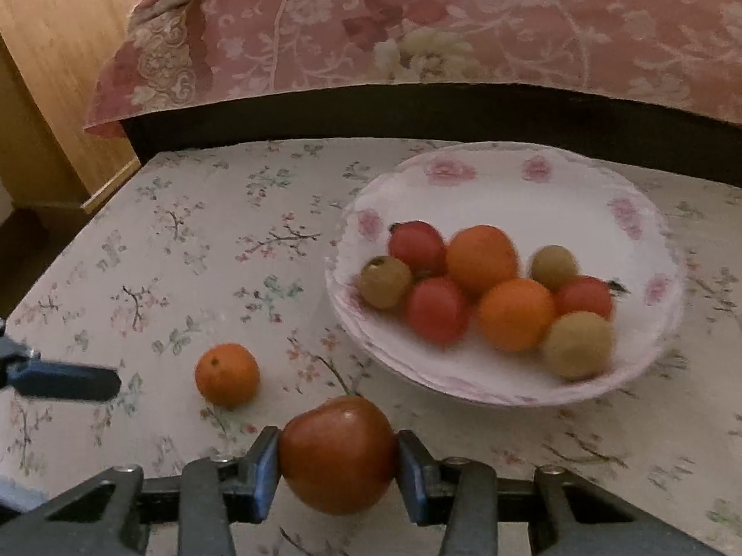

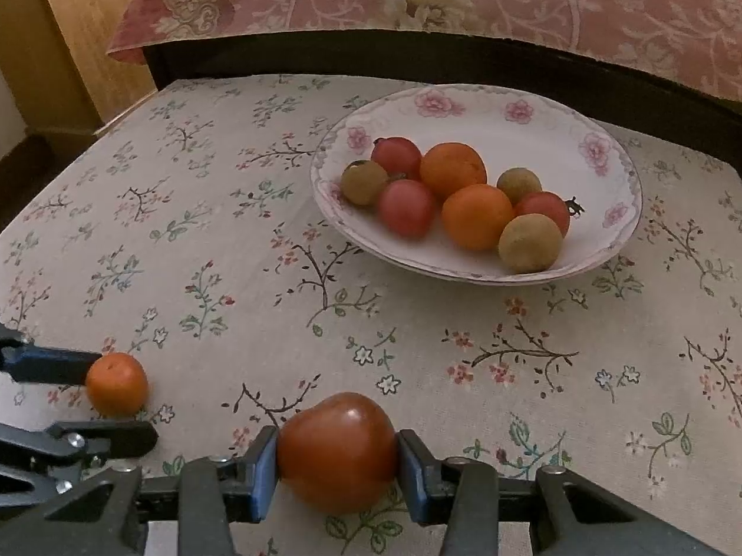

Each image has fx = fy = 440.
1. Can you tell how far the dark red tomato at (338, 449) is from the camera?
127 mm
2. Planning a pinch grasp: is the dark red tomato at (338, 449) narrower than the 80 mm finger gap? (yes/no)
yes
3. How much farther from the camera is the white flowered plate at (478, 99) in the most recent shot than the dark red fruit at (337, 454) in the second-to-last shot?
136 mm
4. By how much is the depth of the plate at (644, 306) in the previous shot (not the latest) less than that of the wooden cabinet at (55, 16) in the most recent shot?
342 mm
